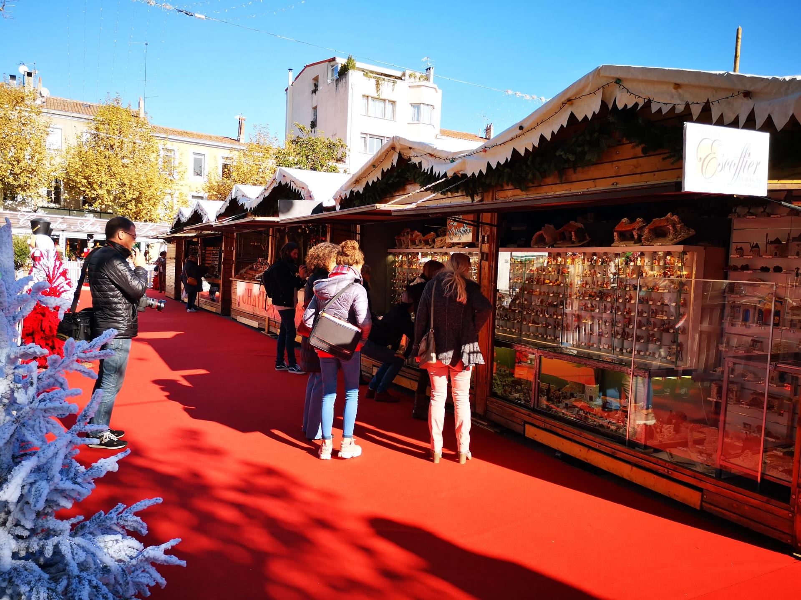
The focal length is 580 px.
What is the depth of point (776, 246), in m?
5.031
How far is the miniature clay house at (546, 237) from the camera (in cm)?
629.7
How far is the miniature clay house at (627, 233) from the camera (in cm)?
564.5
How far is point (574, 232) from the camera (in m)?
6.164
